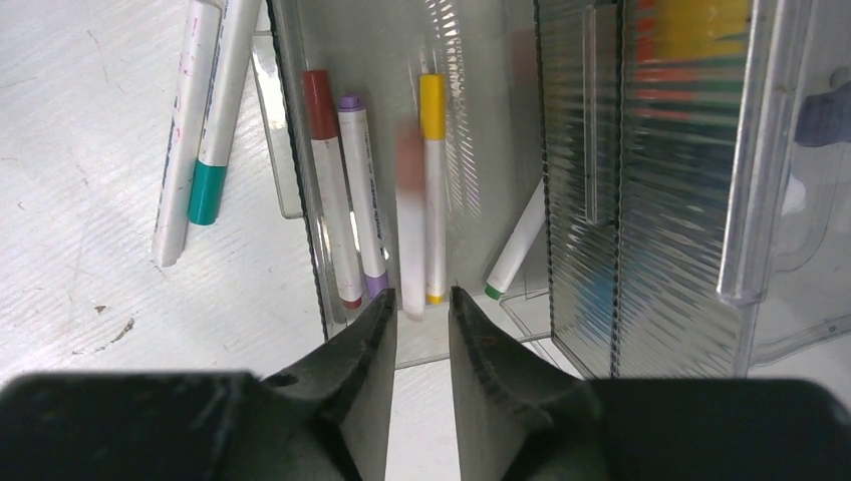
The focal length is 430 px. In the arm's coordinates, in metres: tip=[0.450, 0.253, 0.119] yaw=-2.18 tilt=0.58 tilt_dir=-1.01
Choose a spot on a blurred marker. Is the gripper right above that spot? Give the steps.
Blurred marker: pixel (409, 230)
Where the gripper would land: (382, 222)
Error right in the picture ≈ 0.014 m
Error up in the picture ≈ -0.005 m
Picture right, in the arm's axes = (cos(yaw), sin(yaw)) = (cos(-2.18), sin(-2.18)) = (-0.572, -0.820)
Picture up, in the arm's axes = (-sin(yaw), cos(yaw)) = (0.820, -0.572)
Move = error right * picture right + error up * picture up = 0.014 * (-0.572, -0.820) + (-0.005) * (0.820, -0.572) = (-0.012, -0.009) m
Target = tip + move = (0.450, 0.253) + (-0.012, -0.009) = (0.438, 0.244) m
Length of the move = sqrt((-0.012)^2 + (-0.009)^2) = 0.015 m
Lined up (within 0.02 m)? 0.015 < 0.02, so yes
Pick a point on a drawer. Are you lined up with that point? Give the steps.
Drawer: pixel (482, 149)
Where the gripper would land: (382, 222)
Error right in the picture ≈ 0.057 m
Error up in the picture ≈ 0.036 m
Picture right, in the arm's axes = (cos(yaw), sin(yaw)) = (cos(-2.18), sin(-2.18)) = (-0.572, -0.820)
Picture up, in the arm's axes = (-sin(yaw), cos(yaw)) = (0.820, -0.572)
Move = error right * picture right + error up * picture up = 0.057 * (-0.572, -0.820) + 0.036 * (0.820, -0.572) = (-0.003, -0.067) m
Target = tip + move = (0.450, 0.253) + (-0.003, -0.067) = (0.447, 0.186) m
Length of the move = sqrt((-0.003)^2 + (-0.067)^2) = 0.067 m
Lined up (within 0.02 m)? 0.067 >= 0.02, so no
